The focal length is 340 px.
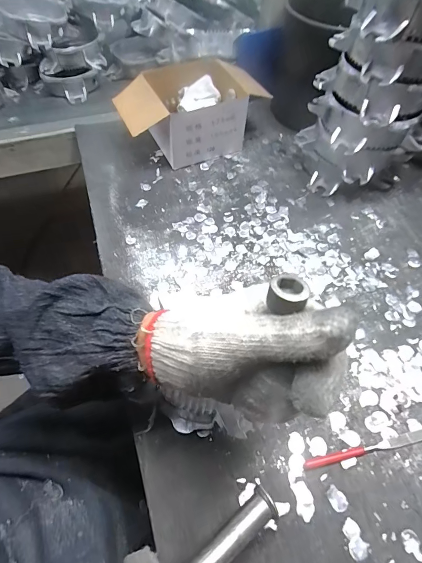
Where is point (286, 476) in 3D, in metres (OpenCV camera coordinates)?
(0.068, 0.177, 0.328)

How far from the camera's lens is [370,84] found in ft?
1.296

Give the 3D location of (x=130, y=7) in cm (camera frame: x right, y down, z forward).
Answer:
(-18.5, -62.8, 71.7)

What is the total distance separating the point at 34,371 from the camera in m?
0.272

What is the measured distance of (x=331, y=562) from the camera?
0.299m

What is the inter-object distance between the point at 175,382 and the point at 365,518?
21.7 cm

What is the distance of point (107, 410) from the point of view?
48.1 cm

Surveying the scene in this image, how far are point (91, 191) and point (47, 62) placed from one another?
0.427 meters

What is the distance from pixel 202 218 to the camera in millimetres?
497

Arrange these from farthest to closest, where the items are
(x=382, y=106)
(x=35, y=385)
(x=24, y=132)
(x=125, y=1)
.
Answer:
1. (x=125, y=1)
2. (x=24, y=132)
3. (x=382, y=106)
4. (x=35, y=385)

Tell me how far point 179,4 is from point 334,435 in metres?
0.850

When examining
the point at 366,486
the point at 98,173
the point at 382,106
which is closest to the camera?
the point at 366,486

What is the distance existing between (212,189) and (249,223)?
89 millimetres

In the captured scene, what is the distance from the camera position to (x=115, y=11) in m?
0.711

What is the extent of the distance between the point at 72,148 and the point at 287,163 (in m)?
0.416

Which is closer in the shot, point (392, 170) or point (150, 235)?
point (150, 235)

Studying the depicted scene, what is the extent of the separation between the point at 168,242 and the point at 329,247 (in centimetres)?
22.5

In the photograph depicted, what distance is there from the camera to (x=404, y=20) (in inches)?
13.36

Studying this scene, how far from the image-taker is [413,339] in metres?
0.406

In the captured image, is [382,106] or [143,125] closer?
[382,106]

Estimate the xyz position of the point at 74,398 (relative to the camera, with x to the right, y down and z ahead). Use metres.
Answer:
(-0.111, 0.093, 0.274)

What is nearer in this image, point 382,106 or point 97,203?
point 382,106

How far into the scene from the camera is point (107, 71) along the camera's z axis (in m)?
0.731
